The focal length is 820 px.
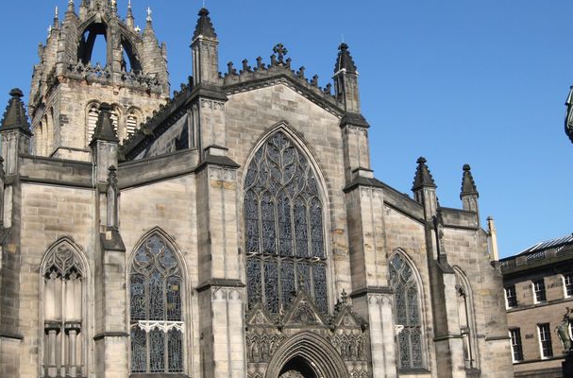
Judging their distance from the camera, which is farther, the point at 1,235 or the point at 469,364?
the point at 469,364

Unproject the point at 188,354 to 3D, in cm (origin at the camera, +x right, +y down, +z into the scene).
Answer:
(-336, 566, 2803)

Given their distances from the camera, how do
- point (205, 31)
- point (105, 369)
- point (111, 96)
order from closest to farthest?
point (105, 369) < point (205, 31) < point (111, 96)

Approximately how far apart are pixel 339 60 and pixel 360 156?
4731 millimetres

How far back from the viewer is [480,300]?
35.6 meters

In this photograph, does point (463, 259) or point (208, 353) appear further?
point (463, 259)

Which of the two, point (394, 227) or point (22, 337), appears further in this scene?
point (394, 227)

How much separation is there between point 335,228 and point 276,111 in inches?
204

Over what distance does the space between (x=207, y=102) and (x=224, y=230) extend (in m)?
5.01

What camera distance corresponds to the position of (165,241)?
28.8 metres

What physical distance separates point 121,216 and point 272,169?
22.6ft

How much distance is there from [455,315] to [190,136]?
1295 cm

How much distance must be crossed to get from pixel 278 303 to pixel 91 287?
723 cm

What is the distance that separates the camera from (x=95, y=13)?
1992 inches

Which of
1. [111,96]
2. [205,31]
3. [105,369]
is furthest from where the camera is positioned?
[111,96]

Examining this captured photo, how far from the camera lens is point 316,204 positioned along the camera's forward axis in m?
33.0

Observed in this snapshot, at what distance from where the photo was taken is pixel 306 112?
33.7 meters

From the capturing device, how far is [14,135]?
27.2m

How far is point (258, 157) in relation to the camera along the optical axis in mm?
32168

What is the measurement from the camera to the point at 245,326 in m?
28.4

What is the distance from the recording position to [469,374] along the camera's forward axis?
33.9 m

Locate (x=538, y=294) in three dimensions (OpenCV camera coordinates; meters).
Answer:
(15.49, 6.47, 50.20)

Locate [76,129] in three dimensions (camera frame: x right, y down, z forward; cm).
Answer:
(-1184, -332, 4698)
